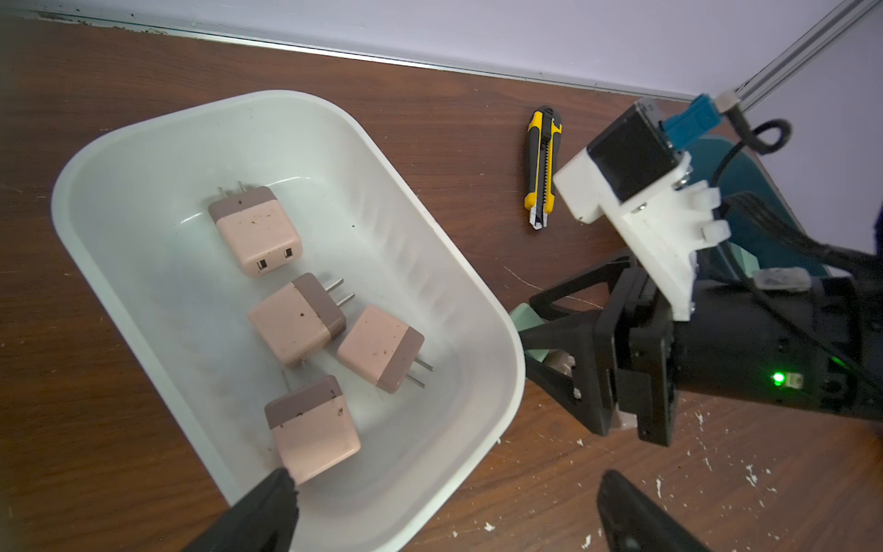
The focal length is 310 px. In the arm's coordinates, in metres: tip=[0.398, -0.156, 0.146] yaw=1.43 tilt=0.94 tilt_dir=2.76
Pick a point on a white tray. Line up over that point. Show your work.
White tray: pixel (136, 188)
Going straight down, the gripper lands at: (384, 464)
Error right in the image ≈ -0.159 m
Error up in the image ≈ 0.135 m
Image right, in the arm's axes = (cos(yaw), sin(yaw)) = (cos(1.43), sin(1.43)) = (0.140, 0.990)
Image up, in the arm's axes = (-sin(yaw), cos(yaw)) = (-0.990, 0.140)
Move = error right · image right + error up · image up = -0.159 · (0.140, 0.990) + 0.135 · (-0.990, 0.140) = (-0.156, -0.139) m
Goal = tip + move = (0.398, -0.156) + (-0.156, -0.139) = (0.242, -0.295) m
Length of the move = √((-0.156)² + (-0.139)²) = 0.209 m
Lined up before the move (within 0.02 m)? 0.209 ≥ 0.02, so no
